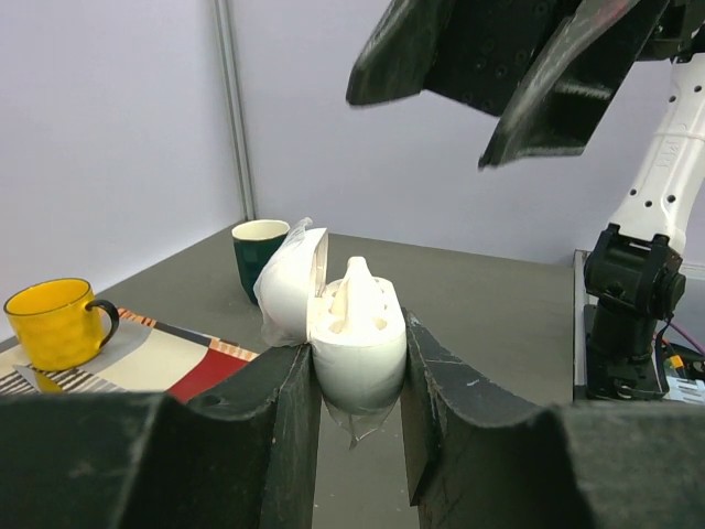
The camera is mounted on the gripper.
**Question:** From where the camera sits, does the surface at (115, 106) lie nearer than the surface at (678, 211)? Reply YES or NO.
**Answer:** NO.

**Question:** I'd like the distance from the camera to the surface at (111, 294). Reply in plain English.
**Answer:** Estimated at 69.2 cm.

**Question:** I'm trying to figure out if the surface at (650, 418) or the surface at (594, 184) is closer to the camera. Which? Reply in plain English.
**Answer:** Looks like the surface at (650, 418).

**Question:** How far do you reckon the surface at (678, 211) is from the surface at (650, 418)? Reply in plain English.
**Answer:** About 49.4 cm.

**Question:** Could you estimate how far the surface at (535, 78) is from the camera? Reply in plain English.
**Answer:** Roughly 12.8 cm.

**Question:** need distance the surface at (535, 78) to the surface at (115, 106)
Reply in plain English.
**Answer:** Roughly 76.5 cm in a straight line.

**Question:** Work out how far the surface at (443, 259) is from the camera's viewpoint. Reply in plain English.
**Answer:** It's roughly 78.1 cm from the lens.

